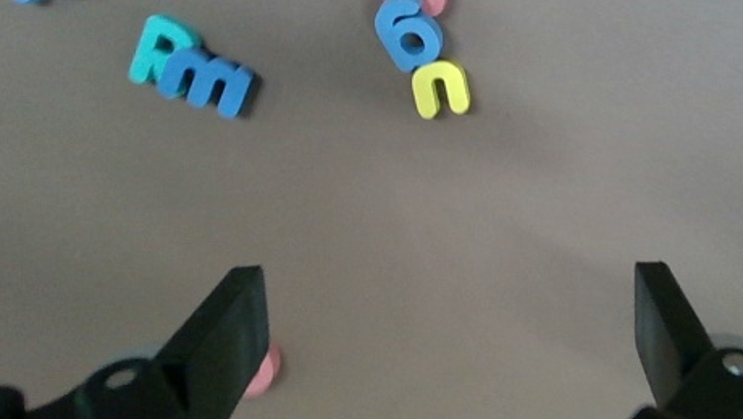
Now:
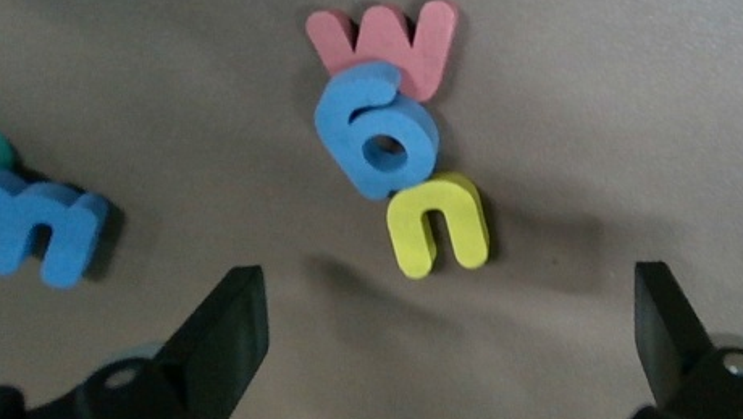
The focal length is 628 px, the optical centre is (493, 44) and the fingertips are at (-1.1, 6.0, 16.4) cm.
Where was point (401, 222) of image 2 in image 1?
[420, 84]
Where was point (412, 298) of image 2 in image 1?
[425, 132]
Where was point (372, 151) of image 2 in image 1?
[405, 43]
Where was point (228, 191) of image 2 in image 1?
[322, 66]
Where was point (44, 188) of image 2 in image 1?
[222, 59]
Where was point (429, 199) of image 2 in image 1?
[436, 72]
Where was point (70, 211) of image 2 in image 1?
[235, 73]
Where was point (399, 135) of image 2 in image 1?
[420, 33]
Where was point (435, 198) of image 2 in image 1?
[440, 71]
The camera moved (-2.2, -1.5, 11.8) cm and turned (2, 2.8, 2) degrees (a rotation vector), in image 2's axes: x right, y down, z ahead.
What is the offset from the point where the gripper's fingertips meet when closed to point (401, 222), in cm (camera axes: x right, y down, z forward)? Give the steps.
Same point in image 1: (420, 84)
Lens distortion: small
Corrected for the turn = (420, 84) rotated by (-2, -2.8, -2) degrees = (390, 110)
Disparity in y = 110 − 222 = -112 px
Pixels from centre = 110 − 44 = 66 px
Depth = (focal length × move down − pixels from centre × move ahead) ÷ disparity = (628 × (-1.5) − 66 × 11.8) ÷ (-112) = (-942 − 778.8) ÷ (-112) = -1720.8 ÷ (-112) = 15.4 cm
Right of the camera = (x − centre x) × depth ÷ focal length = (401 − 493) × 15.4 ÷ 628 = -2.3 cm
Down from the camera = (y − centre y) × depth ÷ focal length = (222 − 44) × 15.4 ÷ 628 = 4.4 cm
From the fingertips = (right, down, depth) − fingertips = (-2.3, 4.4, 15.4) − (-1.1, 6.0, 16.4) = (-1.2, -1.6, -1.0) cm
Is that point where the fingertips would close? maybe
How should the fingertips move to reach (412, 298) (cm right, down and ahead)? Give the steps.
Same point in image 1: (425, 132)
Lens distortion: small
Corrected for the turn = (425, 132) rotated by (-2, -2.8, -2) degrees = (397, 158)
Disparity in y = 158 − 298 = -140 px
Pixels from centre = 158 − 44 = 114 px
Depth = (focal length × move down − pixels from centre × move ahead) ÷ disparity = (628 × (-1.5) − 114 × 11.8) ÷ (-140) = (-942 − 1345.2) ÷ (-140) = -2287.2 ÷ (-140) = 16.3 cm
Right of the camera = (x − centre x) × depth ÷ focal length = (412 − 493) × 16.3 ÷ 628 = -2.1 cm
Down from the camera = (y − centre y) × depth ÷ focal length = (298 − 44) × 16.3 ÷ 628 = 6.6 cm
From the fingertips = (right, down, depth) − fingertips = (-2.1, 6.6, 16.3) − (-1.1, 6.0, 16.4) = (-1.0, 0.6, -0.1) cm
Is that point where the fingertips would close? yes
